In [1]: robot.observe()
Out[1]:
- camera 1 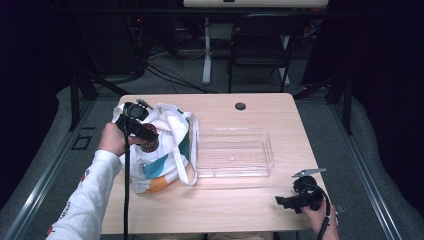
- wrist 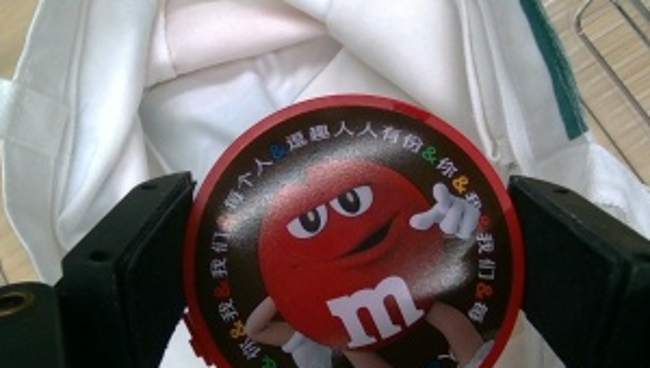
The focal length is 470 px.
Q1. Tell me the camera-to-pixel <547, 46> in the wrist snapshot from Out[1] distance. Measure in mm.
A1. Roughly 178 millimeters

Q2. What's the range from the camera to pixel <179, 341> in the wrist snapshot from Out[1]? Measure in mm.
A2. Roughly 197 millimeters

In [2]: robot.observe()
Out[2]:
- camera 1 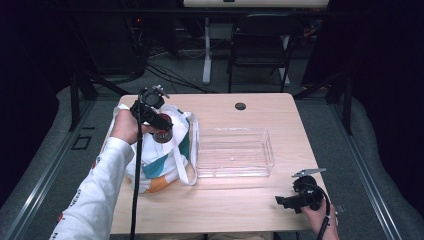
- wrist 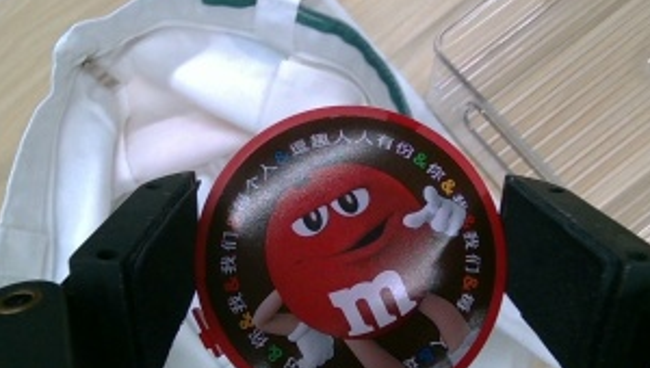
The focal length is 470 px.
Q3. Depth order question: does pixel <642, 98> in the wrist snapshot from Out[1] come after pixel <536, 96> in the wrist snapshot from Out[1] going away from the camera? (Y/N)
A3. Y

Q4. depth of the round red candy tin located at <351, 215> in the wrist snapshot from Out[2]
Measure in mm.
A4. Roughly 97 millimeters

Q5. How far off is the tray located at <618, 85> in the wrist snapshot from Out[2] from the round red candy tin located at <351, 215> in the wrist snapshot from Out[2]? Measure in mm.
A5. Roughly 283 millimeters

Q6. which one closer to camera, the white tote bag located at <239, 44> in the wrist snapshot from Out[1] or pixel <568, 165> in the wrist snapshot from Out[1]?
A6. Pixel <568, 165> in the wrist snapshot from Out[1]

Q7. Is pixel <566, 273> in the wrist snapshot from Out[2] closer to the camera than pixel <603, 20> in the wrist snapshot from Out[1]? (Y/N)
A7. Y

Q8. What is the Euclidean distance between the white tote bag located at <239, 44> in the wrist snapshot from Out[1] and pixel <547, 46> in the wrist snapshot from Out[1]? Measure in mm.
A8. Roughly 155 millimeters

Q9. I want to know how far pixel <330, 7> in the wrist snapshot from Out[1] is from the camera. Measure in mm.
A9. Roughly 238 millimeters

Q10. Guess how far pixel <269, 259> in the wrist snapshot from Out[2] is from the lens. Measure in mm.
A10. Roughly 97 millimeters

